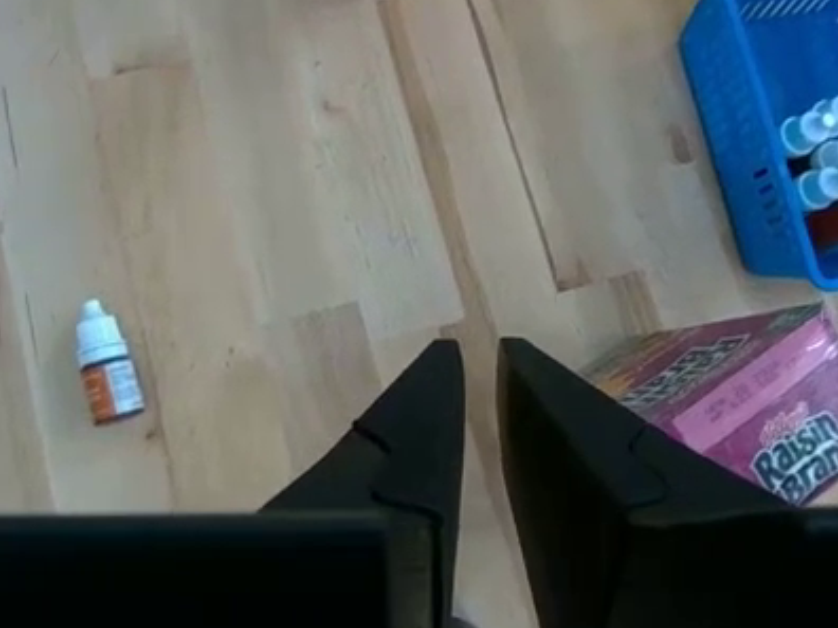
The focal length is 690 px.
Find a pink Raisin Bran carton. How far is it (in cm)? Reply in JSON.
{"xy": [750, 385], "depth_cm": 18.4}
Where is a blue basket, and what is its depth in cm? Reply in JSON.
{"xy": [824, 20], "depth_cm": 35.3}
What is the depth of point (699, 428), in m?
0.18
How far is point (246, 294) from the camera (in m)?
0.29
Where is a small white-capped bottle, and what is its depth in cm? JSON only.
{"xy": [115, 392], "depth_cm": 25.7}
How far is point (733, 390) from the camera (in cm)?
18.4
